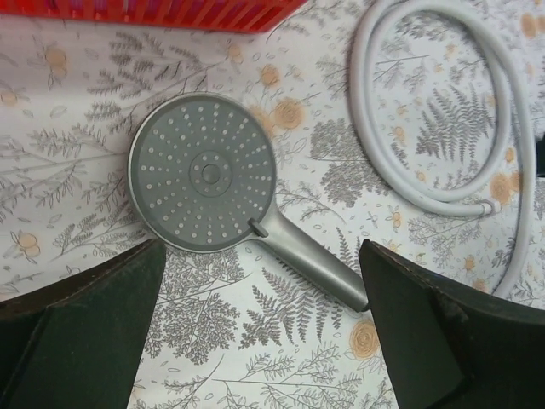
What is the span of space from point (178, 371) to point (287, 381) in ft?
0.333

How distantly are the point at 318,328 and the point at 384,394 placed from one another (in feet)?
0.379

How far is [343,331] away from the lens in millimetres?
331

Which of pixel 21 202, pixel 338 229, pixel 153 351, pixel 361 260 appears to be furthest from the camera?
pixel 338 229

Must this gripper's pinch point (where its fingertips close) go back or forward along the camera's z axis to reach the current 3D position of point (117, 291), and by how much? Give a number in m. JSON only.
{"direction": "back", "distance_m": 0.045}

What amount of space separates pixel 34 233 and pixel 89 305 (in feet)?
0.586

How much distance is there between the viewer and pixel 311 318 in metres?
0.316

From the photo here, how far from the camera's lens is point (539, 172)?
476 mm

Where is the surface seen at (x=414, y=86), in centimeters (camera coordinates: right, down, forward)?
(17.4, -14.2, 38.8)

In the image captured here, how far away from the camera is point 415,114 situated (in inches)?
15.22

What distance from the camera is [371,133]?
339 millimetres

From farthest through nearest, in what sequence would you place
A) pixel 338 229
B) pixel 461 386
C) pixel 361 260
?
pixel 338 229 → pixel 361 260 → pixel 461 386

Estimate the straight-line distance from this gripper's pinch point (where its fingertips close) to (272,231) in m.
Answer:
0.132

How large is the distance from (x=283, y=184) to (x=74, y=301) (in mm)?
241

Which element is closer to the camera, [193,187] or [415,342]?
[415,342]

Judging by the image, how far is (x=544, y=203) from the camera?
0.494 metres

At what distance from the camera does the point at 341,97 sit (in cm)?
34.1

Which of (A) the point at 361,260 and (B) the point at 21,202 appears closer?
(A) the point at 361,260

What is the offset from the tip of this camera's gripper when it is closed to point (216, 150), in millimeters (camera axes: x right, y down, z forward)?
(-34, -60, 95)

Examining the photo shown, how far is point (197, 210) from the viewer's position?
240mm

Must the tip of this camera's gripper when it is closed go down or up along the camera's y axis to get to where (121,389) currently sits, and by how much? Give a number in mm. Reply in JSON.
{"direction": "down", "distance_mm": 41}

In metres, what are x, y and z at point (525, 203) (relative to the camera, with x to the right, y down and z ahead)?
(0.365, -0.006, 0.463)

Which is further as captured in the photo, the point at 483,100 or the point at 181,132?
the point at 483,100

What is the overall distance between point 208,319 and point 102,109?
0.183 metres

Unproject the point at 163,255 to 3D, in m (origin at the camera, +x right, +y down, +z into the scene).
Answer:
(-0.047, 0.022, 0.154)

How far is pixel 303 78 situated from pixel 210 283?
8.27 inches

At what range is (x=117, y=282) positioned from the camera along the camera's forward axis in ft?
0.341
